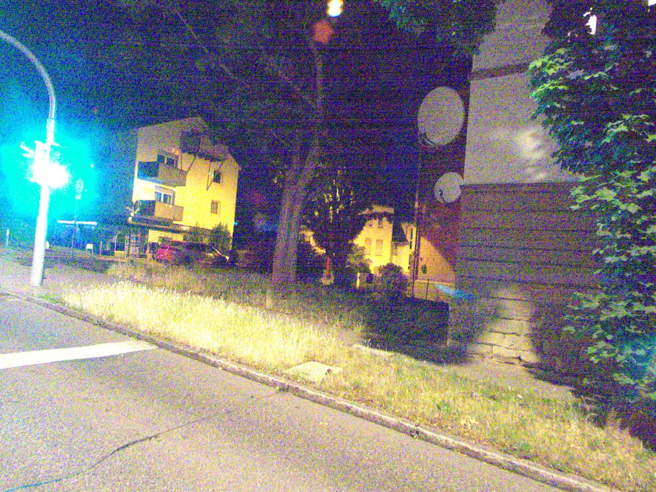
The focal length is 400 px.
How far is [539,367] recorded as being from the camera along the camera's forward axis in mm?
6664

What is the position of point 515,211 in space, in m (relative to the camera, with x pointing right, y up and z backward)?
(3.19, 0.55, -7.03)

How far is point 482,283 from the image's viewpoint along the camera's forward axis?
7199mm

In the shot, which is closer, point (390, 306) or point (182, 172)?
point (390, 306)

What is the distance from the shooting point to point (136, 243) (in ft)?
100

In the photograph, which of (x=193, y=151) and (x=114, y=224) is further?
(x=193, y=151)

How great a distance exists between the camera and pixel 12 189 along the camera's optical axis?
3800 cm

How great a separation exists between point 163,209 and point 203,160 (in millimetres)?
6810

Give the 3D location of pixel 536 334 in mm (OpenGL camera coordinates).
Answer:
(3376, -1390, -6660)

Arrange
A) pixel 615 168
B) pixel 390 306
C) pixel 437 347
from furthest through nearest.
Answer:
pixel 390 306
pixel 437 347
pixel 615 168

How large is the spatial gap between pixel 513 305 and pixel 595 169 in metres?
3.20

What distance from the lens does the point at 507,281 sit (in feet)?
23.0

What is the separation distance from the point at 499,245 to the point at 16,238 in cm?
2780

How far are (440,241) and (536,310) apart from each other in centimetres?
1459

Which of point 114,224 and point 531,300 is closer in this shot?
point 531,300

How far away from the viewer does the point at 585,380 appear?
20.8 feet

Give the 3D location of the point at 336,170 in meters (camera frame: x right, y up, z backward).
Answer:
(0.26, 2.36, -13.24)

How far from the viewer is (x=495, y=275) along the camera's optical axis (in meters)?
7.11

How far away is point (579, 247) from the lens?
6542 mm

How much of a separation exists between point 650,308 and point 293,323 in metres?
5.82

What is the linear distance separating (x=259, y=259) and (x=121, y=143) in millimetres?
17126

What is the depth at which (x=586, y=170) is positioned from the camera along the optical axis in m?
4.56

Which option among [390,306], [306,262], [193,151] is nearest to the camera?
[390,306]
